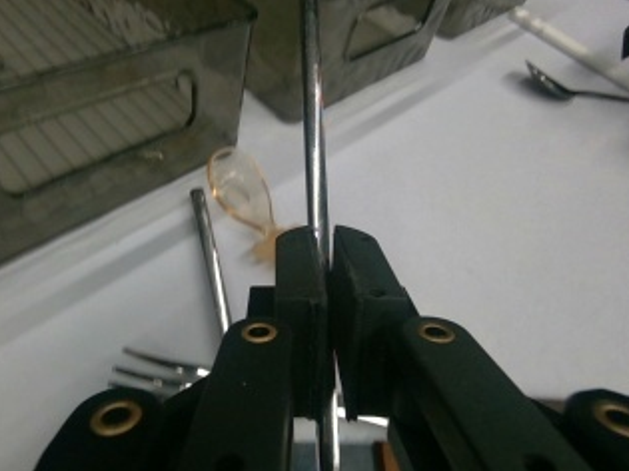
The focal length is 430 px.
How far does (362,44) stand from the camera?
10.01 inches

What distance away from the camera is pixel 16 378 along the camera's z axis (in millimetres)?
148

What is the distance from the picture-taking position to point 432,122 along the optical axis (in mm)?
292

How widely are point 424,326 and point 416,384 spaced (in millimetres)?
12

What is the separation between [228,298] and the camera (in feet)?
0.609

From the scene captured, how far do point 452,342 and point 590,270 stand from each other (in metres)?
0.213

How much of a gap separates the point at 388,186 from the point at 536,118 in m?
0.149

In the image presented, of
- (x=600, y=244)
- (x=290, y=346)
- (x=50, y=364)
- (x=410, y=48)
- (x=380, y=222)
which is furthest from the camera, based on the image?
(x=410, y=48)

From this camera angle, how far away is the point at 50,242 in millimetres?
181

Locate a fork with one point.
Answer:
[184,374]

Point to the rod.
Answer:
(314,124)

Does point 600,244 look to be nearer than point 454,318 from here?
No

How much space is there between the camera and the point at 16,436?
0.453 feet

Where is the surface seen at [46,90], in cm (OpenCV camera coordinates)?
(-8.6, -4.6, 13.2)

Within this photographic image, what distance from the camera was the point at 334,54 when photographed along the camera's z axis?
0.239m

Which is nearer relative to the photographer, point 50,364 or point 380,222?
point 50,364

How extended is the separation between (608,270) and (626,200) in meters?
0.068

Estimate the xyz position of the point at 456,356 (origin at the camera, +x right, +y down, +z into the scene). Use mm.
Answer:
(21, 18, 67)

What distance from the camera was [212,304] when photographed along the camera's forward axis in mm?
182
